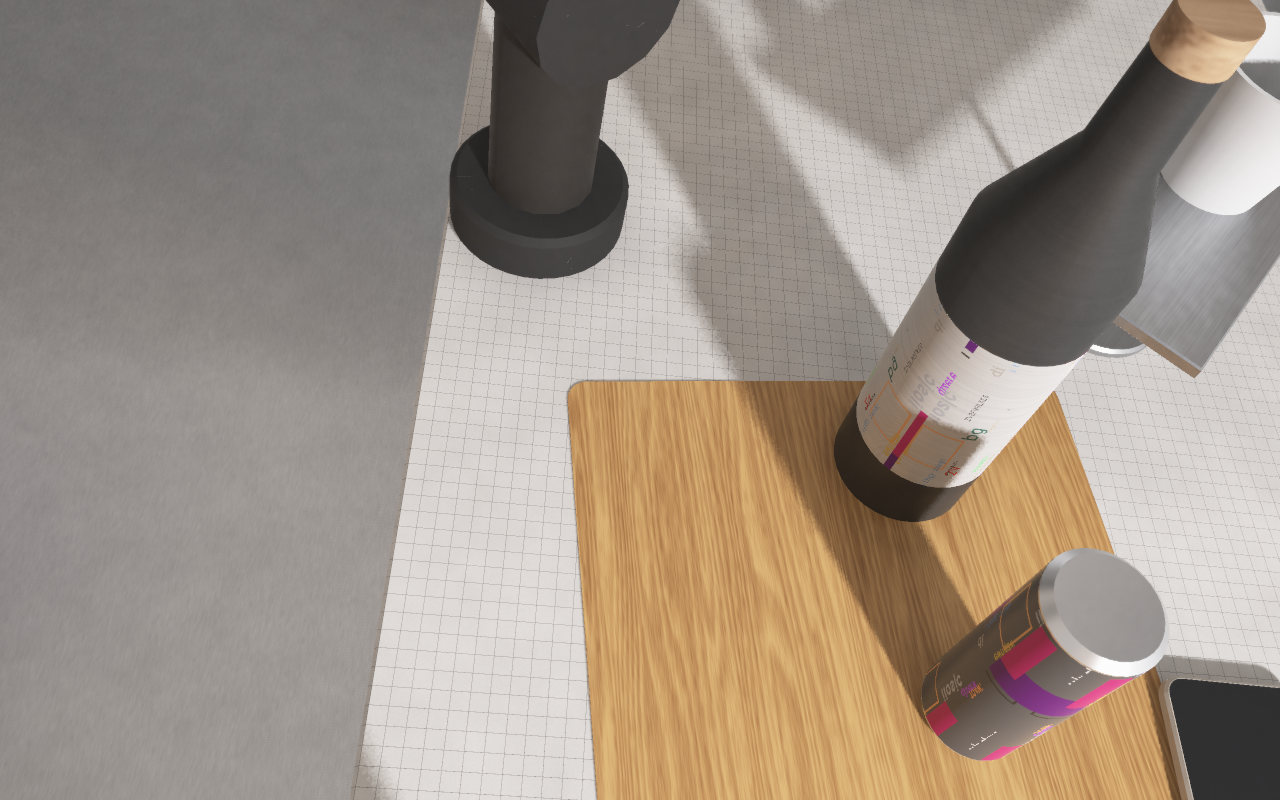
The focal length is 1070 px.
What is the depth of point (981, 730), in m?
0.481
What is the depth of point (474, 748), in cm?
48.2
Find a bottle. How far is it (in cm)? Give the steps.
Location: (1033, 276)
Edge pixels: (983, 189), (1122, 309)
Apparent size = √((1122 - 983)² + (309 - 189)²) = 184 px
Physical size ≈ 7.3 cm
Depth = focal length · physical size / apparent size = 1070 · 7.3 / 184 = 42.5 cm
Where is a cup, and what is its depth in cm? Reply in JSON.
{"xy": [1235, 136], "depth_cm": 53.2}
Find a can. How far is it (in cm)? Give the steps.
Location: (1046, 654)
Edge pixels: (1007, 599), (1076, 713)
Apparent size = √((1076 - 1007)² + (713 - 599)²) = 133 px
Physical size ≈ 5.3 cm
Depth = focal length · physical size / apparent size = 1070 · 5.3 / 133 = 42.6 cm
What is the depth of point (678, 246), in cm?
66.2
